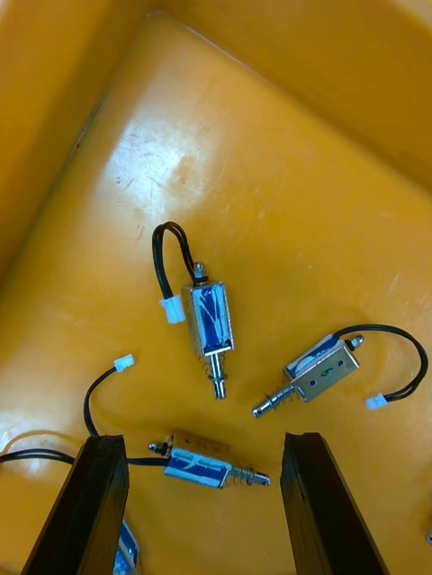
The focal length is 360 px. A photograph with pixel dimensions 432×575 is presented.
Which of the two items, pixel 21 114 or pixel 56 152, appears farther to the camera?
pixel 56 152

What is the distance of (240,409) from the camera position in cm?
17.3

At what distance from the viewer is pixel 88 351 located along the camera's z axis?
16.4cm

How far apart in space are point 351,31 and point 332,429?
168 mm

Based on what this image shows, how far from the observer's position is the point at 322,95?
0.465 feet

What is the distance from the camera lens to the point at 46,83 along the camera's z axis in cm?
11.4

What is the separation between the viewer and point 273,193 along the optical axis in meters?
0.16

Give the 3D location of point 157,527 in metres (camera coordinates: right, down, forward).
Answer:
(-0.026, 0.129, 0.181)

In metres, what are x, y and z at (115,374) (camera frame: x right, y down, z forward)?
(-0.043, 0.045, 0.166)

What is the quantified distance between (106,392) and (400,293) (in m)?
0.15

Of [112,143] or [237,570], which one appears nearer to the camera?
[112,143]

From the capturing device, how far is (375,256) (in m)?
0.17

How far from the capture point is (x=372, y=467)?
18.1cm

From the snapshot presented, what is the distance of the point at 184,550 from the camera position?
7.24 inches

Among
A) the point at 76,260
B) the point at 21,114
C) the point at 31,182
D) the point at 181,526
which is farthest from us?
the point at 181,526

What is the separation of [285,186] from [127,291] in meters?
0.09

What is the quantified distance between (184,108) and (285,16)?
5.3cm

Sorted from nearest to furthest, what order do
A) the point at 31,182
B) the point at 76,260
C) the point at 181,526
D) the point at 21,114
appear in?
the point at 21,114, the point at 31,182, the point at 76,260, the point at 181,526

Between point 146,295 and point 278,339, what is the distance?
0.07 meters

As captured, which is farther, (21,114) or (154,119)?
(154,119)

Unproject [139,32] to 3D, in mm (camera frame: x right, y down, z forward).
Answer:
(-29, -103, 146)

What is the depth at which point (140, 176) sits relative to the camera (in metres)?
0.15

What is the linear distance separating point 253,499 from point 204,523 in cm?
2.8
